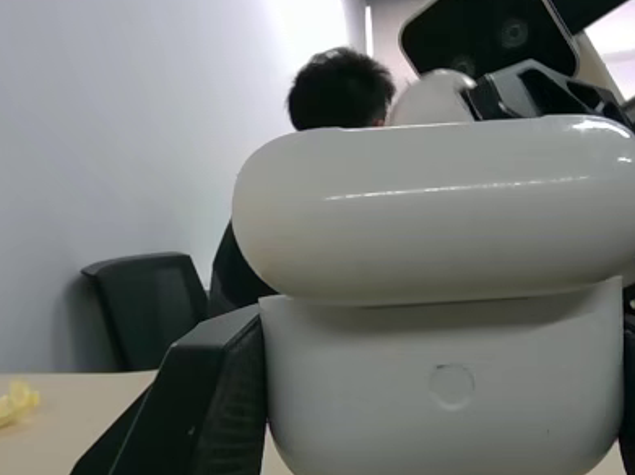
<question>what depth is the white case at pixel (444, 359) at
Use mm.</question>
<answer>Estimated at 85 millimetres.</answer>
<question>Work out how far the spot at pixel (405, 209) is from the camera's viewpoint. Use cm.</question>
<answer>7.8 centimetres or so.</answer>
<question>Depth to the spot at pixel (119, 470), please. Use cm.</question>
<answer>It's 6.5 centimetres away.</answer>
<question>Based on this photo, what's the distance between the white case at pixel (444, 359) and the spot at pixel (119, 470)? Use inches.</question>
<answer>The distance is about 1.7 inches.</answer>
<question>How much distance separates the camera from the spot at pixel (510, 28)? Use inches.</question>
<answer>Estimated at 7.3 inches.</answer>
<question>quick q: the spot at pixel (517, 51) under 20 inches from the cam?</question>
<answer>yes</answer>
